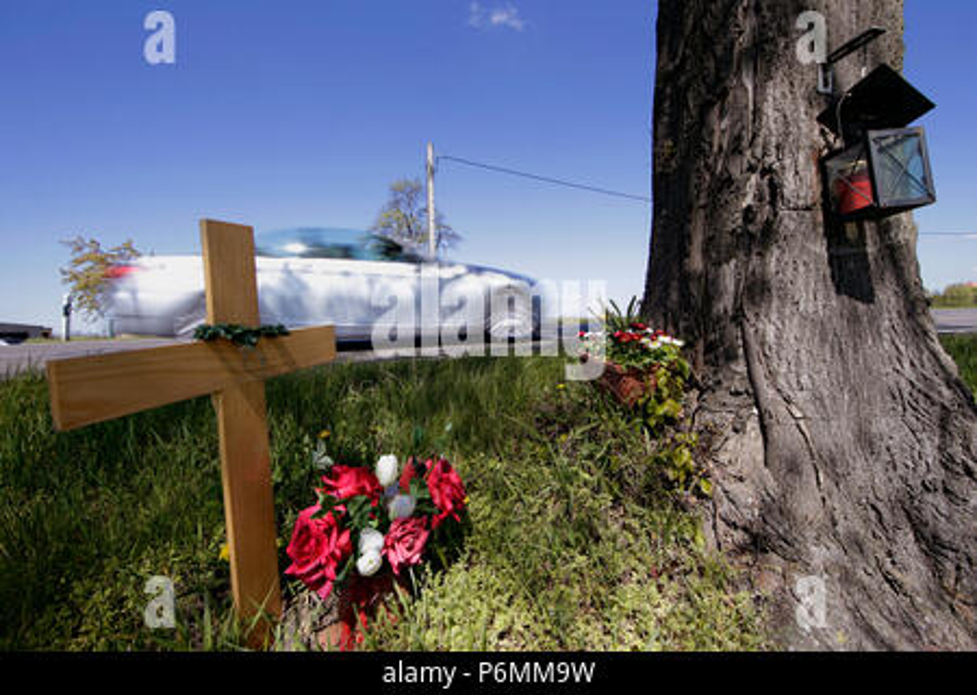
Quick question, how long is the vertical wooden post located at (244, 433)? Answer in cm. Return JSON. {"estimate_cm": 68.9}
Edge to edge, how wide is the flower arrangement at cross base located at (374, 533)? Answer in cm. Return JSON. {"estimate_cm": 33.2}
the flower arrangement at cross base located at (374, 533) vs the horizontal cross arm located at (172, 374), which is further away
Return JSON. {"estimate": "flower arrangement at cross base"}
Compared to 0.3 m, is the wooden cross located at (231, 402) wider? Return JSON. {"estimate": true}
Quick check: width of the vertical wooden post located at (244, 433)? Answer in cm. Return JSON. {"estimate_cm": 7.1}
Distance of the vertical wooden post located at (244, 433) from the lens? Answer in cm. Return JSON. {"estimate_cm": 76.6}
